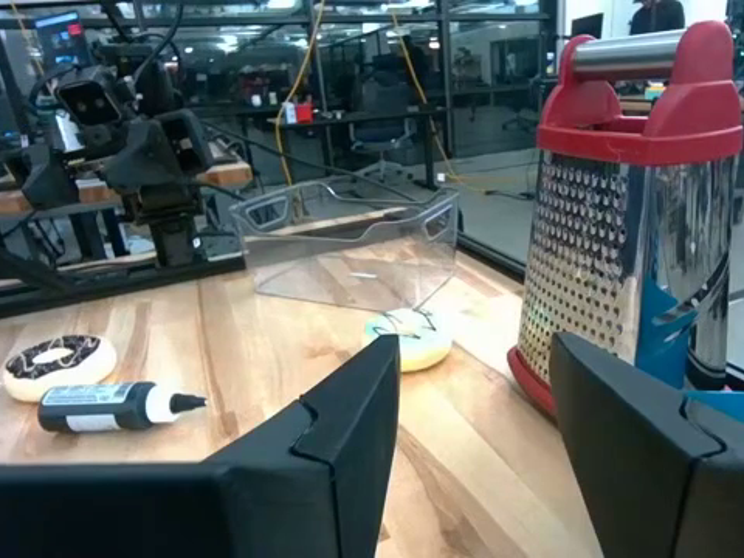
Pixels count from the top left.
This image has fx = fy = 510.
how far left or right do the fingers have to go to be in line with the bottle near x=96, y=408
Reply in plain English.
The sideways correction needed to align the end effector with the bottle near x=96, y=408 is 26.5 centimetres left.
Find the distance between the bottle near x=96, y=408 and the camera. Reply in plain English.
Along the camera's viewing axis, the bottle near x=96, y=408 is 37.0 centimetres out.
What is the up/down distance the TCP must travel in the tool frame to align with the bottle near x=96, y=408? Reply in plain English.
In the wrist view, the vertical jog that puts the tool tip in line with the bottle near x=96, y=408 is 16.4 centimetres down.
